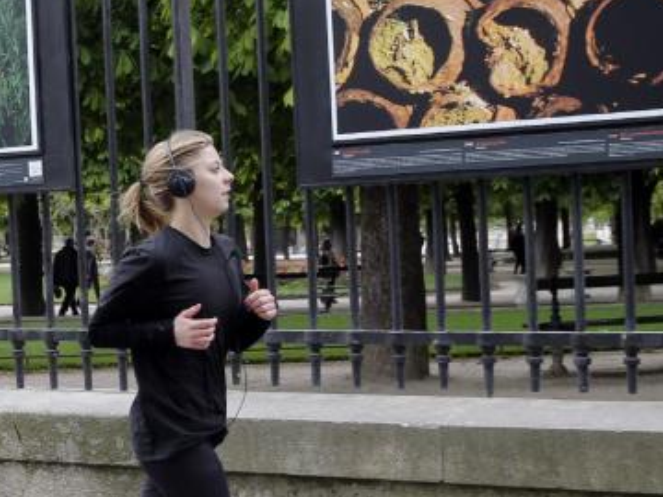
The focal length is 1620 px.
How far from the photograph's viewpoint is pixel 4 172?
6.46m

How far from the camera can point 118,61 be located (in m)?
12.5

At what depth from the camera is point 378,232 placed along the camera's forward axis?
491 inches

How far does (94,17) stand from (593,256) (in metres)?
20.3

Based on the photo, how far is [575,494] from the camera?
17.3 ft

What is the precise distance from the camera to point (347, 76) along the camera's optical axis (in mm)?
5865

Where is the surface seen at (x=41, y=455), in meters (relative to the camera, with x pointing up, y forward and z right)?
(-0.78, 6.05, -1.09)

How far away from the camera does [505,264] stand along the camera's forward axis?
48642 millimetres

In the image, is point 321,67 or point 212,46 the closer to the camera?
point 321,67

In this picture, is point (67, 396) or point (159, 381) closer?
point (159, 381)

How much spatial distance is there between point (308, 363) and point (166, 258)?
226cm

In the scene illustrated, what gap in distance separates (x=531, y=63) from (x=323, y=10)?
2.69 feet

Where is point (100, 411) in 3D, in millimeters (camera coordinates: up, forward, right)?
(-606, 5968, -853)

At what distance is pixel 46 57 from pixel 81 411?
1425mm

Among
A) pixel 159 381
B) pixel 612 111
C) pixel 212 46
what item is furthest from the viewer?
pixel 212 46

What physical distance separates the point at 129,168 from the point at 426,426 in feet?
31.2

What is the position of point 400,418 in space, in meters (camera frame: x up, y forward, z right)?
(-0.57, 5.50, 0.23)

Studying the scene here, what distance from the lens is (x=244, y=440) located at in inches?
225

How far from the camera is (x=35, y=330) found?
6.41 m

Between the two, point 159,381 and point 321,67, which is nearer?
point 159,381

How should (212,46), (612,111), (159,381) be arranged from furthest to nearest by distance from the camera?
(212,46), (612,111), (159,381)

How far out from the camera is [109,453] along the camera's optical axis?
5.91 m

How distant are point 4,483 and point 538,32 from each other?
262 cm
